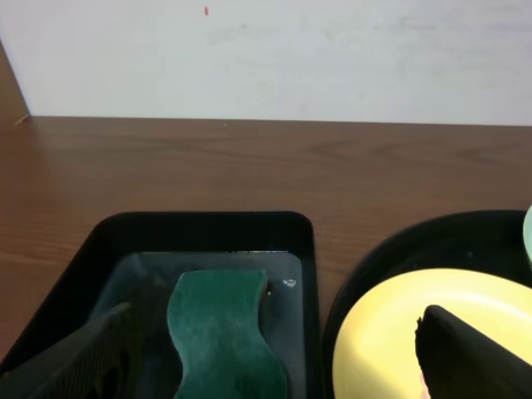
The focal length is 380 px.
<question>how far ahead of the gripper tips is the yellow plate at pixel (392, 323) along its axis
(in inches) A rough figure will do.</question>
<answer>5</answer>
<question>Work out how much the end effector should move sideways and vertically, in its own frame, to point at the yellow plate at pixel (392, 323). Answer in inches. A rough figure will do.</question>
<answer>right by 3; down by 5</answer>
